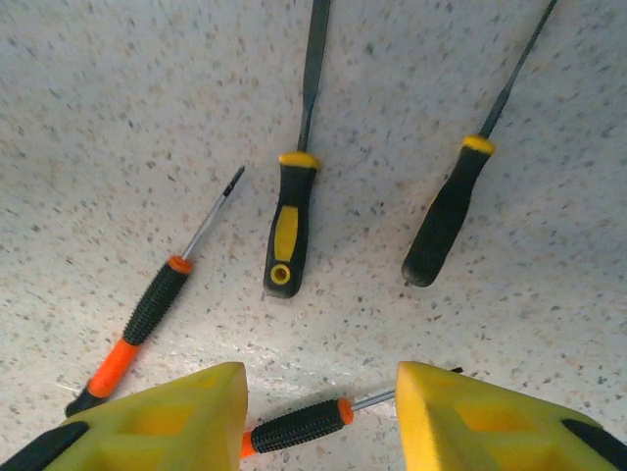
Prompt: Would panning the wrist camera slightly left bring the yellow-and-black screwdriver located at x=438, y=231 nearer the image centre?
Response: no

Prompt: With a horizontal ruler's zero at the left edge of the photo, which has the larger reading, the flat-blade screwdriver located at x=172, y=275 or the yellow-and-black screwdriver located at x=438, y=231?
Response: the yellow-and-black screwdriver

Prompt: In a 180-degree rotated copy of this photo, is the gripper to the left of the flat-blade screwdriver located at x=172, y=275?
Response: yes

